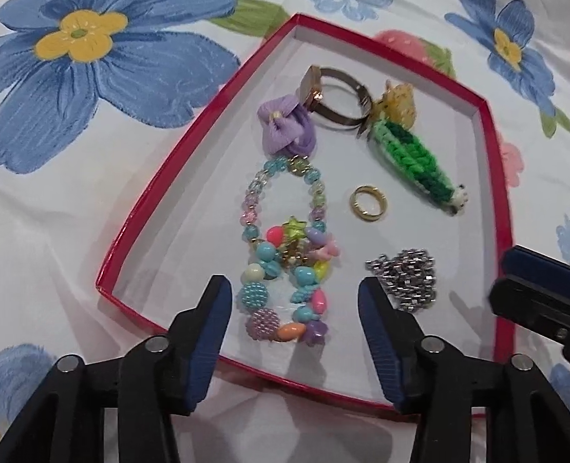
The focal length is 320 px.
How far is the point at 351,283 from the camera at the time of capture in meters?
0.168

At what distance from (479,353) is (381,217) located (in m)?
0.110

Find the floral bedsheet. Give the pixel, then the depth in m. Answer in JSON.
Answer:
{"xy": [53, 195], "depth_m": 0.134}

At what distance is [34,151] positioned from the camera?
0.139 m

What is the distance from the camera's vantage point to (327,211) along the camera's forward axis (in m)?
0.184

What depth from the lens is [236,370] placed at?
0.127 metres

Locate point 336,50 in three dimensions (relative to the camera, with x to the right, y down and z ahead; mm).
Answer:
(48, -170, 262)

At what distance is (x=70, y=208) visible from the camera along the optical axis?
135 mm

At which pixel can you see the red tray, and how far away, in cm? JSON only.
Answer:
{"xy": [190, 135], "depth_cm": 15.8}

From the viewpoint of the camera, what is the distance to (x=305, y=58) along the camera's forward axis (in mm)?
245

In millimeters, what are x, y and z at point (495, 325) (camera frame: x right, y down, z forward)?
(130, 62, 160)

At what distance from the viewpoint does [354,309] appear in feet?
0.529

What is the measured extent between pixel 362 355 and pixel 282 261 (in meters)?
0.064

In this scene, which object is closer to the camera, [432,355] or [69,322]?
[432,355]

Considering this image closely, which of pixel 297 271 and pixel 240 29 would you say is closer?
pixel 297 271

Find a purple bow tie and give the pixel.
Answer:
[284,123]

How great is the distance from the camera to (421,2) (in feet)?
1.073

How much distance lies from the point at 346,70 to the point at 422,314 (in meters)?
0.211

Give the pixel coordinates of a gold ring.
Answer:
(367, 203)

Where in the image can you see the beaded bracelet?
(284, 262)

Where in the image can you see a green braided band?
(412,156)

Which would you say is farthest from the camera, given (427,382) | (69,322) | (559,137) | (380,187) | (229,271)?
(559,137)
